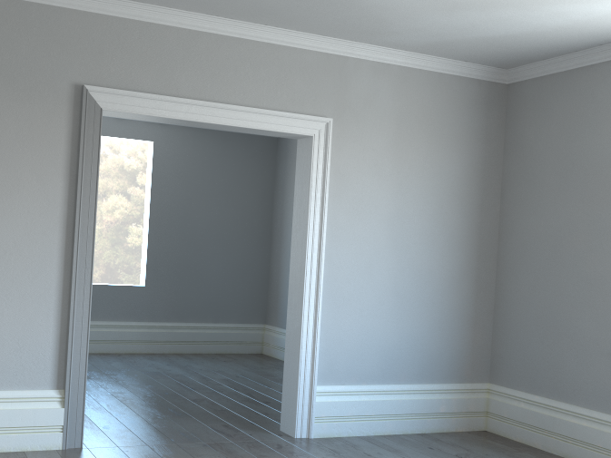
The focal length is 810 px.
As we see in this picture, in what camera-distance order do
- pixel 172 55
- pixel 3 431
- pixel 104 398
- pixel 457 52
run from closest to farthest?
pixel 3 431 < pixel 172 55 < pixel 457 52 < pixel 104 398

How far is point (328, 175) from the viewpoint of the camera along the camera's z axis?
555cm

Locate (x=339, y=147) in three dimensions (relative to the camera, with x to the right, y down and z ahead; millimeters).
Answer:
(236, -567, 5647)

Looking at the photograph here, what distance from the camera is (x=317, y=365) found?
217 inches

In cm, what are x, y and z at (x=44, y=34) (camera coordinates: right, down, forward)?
(-155, -115, 470)

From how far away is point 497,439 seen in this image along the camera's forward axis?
5922mm

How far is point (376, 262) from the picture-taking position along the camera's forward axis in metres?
5.79

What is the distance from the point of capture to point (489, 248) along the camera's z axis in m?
6.27

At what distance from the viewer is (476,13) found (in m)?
4.86

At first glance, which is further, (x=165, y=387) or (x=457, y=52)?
(x=165, y=387)

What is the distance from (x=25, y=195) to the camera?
15.3ft

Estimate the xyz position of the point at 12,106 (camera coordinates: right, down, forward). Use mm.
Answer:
(-1714, -718, 4613)

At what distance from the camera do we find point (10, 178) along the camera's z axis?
4.61m

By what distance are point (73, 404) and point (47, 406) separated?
153 millimetres

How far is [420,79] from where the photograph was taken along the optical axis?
596 cm

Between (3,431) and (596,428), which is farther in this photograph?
(596,428)

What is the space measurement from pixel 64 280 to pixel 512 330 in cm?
330

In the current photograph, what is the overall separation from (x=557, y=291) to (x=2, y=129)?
12.6ft

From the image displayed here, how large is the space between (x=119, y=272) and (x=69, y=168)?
6761 mm

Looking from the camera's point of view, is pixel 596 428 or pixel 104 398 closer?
pixel 596 428

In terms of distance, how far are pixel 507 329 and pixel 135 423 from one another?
2.82 m

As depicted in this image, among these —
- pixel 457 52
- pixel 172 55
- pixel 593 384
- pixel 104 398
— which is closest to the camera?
pixel 172 55

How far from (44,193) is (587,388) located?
3.71m
